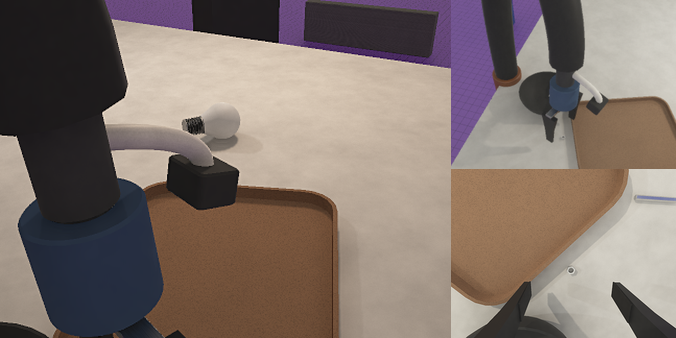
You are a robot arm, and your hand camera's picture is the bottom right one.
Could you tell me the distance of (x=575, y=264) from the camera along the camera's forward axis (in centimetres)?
17.2

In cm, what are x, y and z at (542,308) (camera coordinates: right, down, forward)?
(-3.0, 7.5, 18.3)

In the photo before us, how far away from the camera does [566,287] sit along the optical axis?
0.179 meters

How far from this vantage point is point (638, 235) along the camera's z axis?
172 mm

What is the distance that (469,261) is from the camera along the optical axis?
0.507 ft

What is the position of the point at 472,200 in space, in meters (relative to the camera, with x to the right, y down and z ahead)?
(-0.098, -0.057, 0.139)

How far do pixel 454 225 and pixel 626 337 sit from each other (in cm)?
27.8

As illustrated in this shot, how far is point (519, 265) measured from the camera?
6.38 inches

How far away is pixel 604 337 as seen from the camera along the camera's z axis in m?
0.205

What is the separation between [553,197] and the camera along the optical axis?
5.81 inches

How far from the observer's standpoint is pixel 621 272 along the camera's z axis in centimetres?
18.1

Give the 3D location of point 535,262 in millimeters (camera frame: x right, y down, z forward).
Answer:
(-35, 11, 163)

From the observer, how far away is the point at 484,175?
0.444 ft

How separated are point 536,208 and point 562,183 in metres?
0.039
